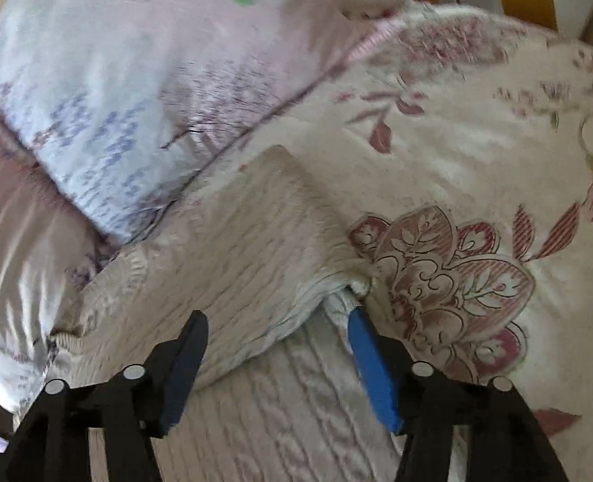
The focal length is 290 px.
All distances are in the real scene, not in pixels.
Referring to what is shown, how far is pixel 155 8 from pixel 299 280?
27.3 centimetres

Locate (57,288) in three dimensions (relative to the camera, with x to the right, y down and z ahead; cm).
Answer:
(-28.5, 5.8, 25.6)

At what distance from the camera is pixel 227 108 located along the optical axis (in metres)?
0.261

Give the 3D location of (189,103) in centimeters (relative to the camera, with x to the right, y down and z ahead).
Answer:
(-10.3, -13.5, 24.6)

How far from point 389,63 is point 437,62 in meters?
0.054

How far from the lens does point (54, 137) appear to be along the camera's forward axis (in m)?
0.216

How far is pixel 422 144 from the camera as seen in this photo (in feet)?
0.542

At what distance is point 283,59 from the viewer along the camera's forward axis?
24.7 centimetres

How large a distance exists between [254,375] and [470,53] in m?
0.308

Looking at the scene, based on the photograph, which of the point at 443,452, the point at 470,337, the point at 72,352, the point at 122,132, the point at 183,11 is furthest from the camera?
the point at 72,352

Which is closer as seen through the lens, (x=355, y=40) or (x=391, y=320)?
(x=391, y=320)

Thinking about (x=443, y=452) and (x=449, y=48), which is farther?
(x=449, y=48)

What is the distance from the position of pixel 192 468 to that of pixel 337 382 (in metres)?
0.096

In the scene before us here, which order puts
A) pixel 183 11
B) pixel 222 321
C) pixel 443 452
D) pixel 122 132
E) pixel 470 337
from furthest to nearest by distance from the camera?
pixel 122 132 → pixel 183 11 → pixel 222 321 → pixel 470 337 → pixel 443 452

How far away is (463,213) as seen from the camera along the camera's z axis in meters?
0.126

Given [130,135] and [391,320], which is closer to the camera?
[391,320]

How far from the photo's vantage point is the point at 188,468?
11.4 cm

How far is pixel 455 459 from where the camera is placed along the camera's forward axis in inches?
2.78

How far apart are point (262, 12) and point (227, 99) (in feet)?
0.321

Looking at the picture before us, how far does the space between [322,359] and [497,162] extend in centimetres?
13.9

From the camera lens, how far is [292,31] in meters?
0.232

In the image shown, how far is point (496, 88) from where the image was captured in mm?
154

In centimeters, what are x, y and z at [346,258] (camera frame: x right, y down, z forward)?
(2.3, 0.8, 13.3)
